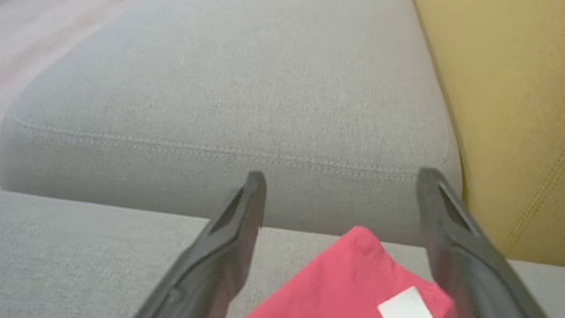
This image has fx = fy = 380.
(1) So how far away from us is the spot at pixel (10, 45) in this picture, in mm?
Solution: Approximately 1307 mm.
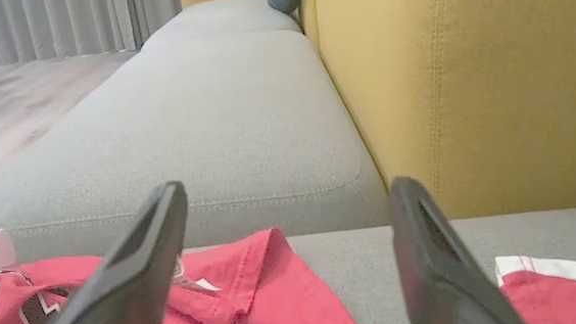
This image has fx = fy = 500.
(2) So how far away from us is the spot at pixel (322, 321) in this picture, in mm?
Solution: Approximately 313 mm.
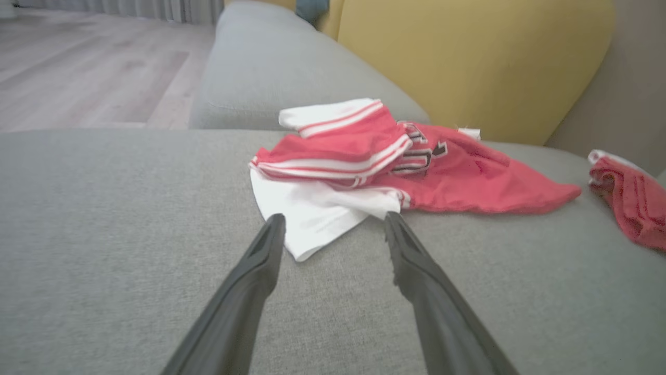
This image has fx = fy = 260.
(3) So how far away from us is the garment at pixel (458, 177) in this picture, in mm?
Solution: Approximately 294 mm.
